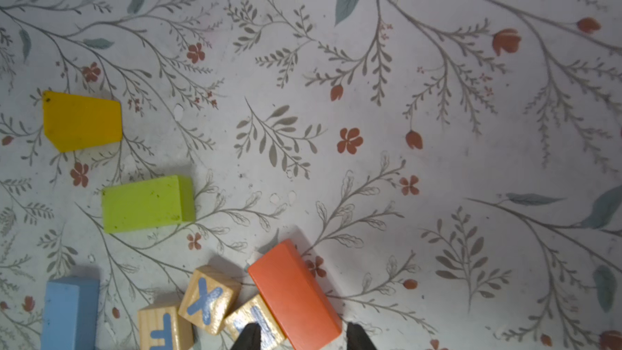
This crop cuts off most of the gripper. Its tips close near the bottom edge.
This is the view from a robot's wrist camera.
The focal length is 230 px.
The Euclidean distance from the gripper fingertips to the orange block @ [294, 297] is 1.8 inches.
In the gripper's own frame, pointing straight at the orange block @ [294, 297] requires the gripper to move down.
